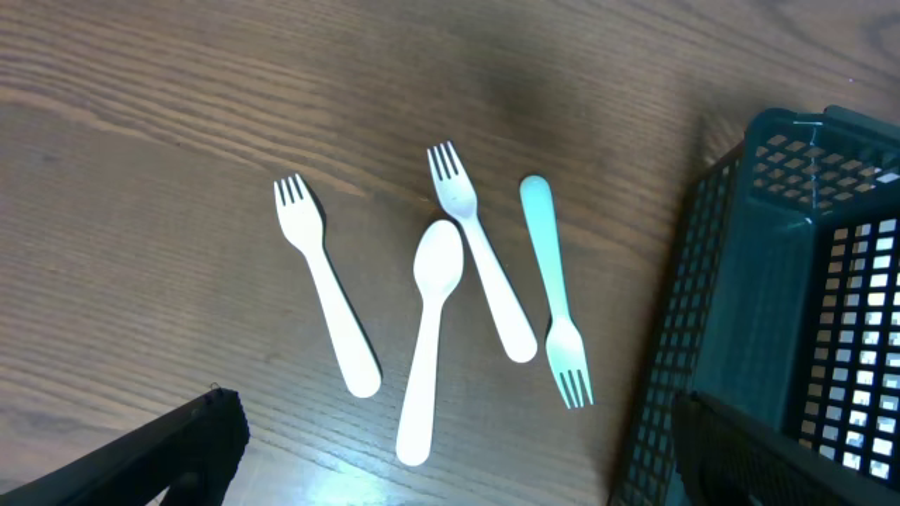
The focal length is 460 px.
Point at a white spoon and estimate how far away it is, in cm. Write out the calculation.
Pixel: (439, 253)
Endpoints: (409, 464), (444, 221)
Apparent span = √((444 − 409)² + (464 − 221)²) = 246 px
Real span ≈ 16.2 cm
Depth = focal length × real span / apparent span = 460 × 16.2 / 246 = 30.3 cm
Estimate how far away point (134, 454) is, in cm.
6.7
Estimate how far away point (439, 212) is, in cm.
32.3
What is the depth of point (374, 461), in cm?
29.4
